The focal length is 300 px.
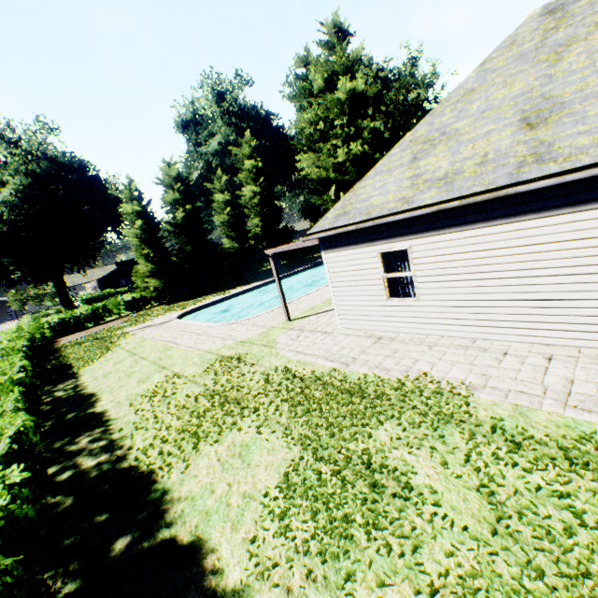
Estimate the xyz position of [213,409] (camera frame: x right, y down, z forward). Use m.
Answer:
(-2.06, 2.66, 7.19)

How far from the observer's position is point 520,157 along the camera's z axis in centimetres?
592

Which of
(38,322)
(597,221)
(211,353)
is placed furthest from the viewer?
(38,322)

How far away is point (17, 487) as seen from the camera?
330cm

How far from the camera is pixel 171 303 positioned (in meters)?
30.2

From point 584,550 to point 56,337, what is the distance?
3328 cm

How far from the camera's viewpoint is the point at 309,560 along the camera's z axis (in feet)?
11.1

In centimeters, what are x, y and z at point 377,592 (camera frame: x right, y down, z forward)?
(78, 289, 294)

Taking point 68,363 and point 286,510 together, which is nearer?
point 286,510

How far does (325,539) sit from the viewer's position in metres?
3.56

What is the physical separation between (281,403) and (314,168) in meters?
33.4

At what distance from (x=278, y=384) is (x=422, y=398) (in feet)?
11.2

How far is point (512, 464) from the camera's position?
3.85m

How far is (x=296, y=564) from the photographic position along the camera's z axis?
3369 mm

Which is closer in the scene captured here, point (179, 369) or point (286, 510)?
point (286, 510)

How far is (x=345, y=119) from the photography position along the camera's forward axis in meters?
33.4

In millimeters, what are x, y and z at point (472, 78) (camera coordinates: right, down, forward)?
(4982, -6324, 8594)

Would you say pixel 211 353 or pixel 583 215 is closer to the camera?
pixel 583 215

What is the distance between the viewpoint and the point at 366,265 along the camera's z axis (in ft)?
29.5

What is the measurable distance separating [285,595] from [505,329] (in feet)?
21.6

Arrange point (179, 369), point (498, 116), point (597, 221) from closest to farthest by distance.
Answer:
1. point (597, 221)
2. point (498, 116)
3. point (179, 369)

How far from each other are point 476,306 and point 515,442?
3.70 m

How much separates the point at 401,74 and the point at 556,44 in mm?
59749
